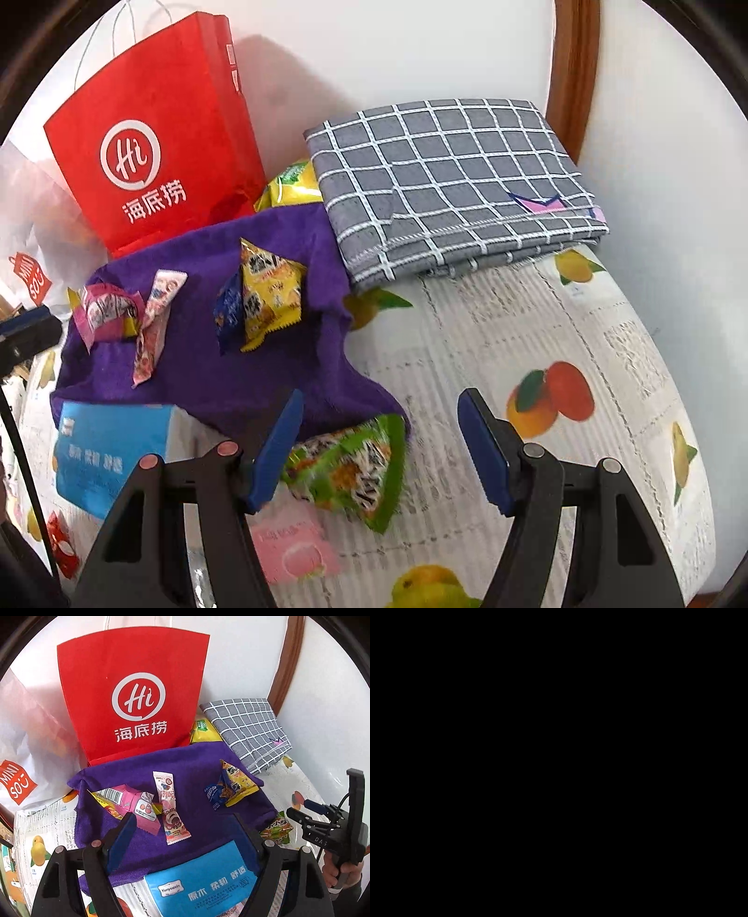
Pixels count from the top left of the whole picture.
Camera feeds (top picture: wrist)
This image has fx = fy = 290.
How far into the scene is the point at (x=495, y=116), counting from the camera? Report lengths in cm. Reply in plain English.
The distance between the lens and the point at (x=495, y=116) is 28.8cm.
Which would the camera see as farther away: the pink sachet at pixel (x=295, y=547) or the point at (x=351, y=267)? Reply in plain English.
Between the pink sachet at pixel (x=295, y=547) and the point at (x=351, y=267), the greater distance from the camera belongs to the point at (x=351, y=267).
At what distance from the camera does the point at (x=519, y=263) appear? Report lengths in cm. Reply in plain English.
Looking through the camera, the point at (x=519, y=263) is about 25.7cm away.
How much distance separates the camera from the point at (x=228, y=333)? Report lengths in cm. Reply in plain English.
The point at (x=228, y=333) sits 19.9cm from the camera.
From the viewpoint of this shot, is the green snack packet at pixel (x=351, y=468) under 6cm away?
No.
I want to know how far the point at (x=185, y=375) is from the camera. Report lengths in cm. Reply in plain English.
The point at (x=185, y=375) has a depth from the camera of 19.8cm.
